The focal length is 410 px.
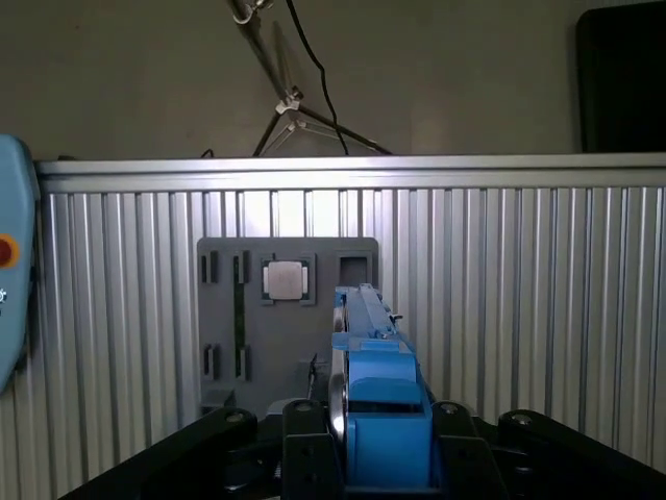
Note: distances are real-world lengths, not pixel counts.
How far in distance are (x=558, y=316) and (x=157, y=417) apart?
18.96 inches

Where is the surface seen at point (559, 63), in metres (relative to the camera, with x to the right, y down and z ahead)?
(0.675, -0.558, 1.228)

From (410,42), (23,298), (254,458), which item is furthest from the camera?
(410,42)

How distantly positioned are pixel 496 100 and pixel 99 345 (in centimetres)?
120.4

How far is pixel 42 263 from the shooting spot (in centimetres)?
48.5

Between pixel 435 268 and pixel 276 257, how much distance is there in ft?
0.590

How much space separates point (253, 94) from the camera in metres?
1.261

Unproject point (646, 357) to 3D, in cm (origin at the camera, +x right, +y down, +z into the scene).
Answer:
(36.2, 12.5, 47.1)

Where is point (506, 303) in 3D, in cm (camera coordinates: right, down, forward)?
(19.8, 6.2, 47.2)

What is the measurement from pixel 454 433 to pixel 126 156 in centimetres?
139.8

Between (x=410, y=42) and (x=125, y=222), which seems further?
(x=410, y=42)

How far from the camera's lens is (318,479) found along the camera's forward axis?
0.080 m

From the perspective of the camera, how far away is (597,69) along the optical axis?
1154 mm

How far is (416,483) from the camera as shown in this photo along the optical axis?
104mm

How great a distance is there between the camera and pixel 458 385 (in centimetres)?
47.3

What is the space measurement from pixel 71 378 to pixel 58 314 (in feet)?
0.257

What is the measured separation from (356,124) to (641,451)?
1020 millimetres

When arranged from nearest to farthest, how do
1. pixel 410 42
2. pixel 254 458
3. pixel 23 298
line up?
pixel 254 458 < pixel 23 298 < pixel 410 42

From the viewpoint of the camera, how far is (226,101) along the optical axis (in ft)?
4.143

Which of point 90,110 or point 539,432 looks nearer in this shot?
point 539,432

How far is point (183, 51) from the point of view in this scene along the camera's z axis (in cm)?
126.4

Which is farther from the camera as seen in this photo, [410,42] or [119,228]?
[410,42]

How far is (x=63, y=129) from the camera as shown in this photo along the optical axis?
1.281m
